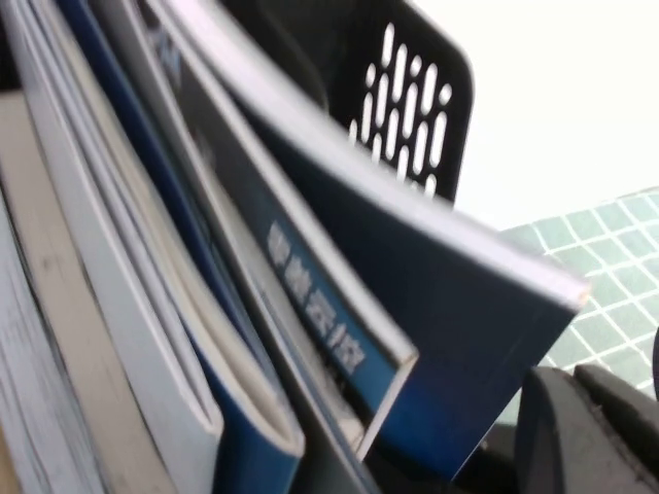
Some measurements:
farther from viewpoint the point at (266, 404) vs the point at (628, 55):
The point at (628, 55)
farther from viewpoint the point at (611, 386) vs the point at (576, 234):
The point at (576, 234)
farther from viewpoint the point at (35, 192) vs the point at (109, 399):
The point at (35, 192)
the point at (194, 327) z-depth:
12.7 cm
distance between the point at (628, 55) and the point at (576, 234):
24.2 cm
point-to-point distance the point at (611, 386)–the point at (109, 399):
12.2 cm
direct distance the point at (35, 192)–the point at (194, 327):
10.7 cm
